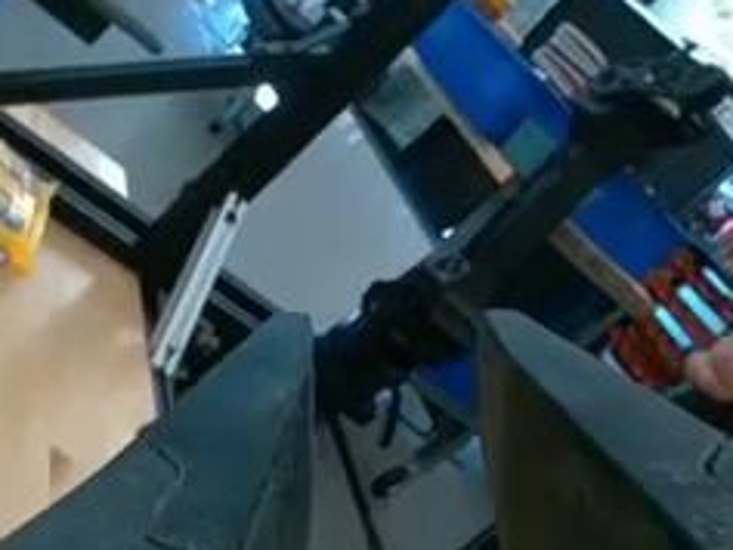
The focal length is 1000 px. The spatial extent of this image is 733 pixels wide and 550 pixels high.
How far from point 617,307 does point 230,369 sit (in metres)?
3.111

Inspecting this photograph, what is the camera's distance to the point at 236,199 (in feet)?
2.572

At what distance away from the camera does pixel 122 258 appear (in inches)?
31.29

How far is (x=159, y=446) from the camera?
73 millimetres

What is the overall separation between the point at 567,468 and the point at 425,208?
117.45 inches

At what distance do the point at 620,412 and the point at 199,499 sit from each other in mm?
34

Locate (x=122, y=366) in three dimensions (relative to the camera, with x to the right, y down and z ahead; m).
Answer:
(-0.170, 0.062, 0.692)

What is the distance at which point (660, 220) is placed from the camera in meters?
2.886

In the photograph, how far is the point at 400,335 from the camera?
0.928 meters

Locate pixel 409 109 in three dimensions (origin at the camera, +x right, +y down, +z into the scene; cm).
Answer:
(14.2, -57.1, 342.4)

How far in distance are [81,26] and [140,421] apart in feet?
1.918

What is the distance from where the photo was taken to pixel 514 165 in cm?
258.2

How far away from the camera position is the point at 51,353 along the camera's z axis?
0.629 metres

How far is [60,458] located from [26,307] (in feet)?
0.404

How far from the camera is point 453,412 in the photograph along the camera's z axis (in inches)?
119.60

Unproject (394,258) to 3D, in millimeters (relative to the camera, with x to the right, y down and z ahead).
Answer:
(66, -48, 2613)

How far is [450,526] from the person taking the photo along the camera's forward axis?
331.4 cm
